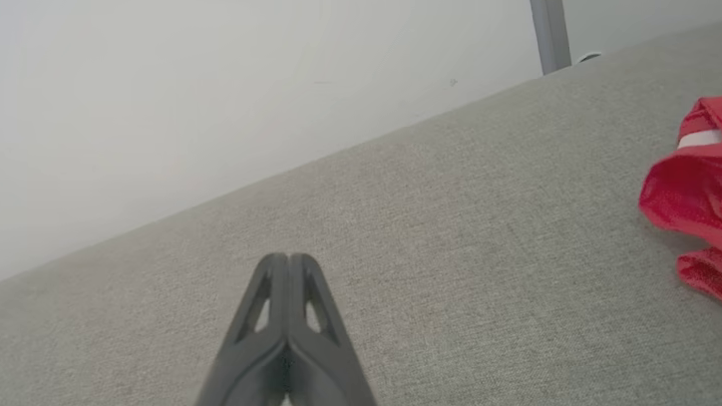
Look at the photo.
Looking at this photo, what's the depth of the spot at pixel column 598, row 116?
0.350 m.
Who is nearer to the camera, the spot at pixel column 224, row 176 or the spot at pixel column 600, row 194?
The spot at pixel column 600, row 194.
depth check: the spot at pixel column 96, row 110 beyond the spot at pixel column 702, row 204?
Yes.
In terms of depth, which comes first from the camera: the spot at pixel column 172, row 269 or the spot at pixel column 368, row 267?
The spot at pixel column 368, row 267.
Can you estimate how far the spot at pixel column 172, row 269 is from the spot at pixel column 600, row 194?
0.292 m.
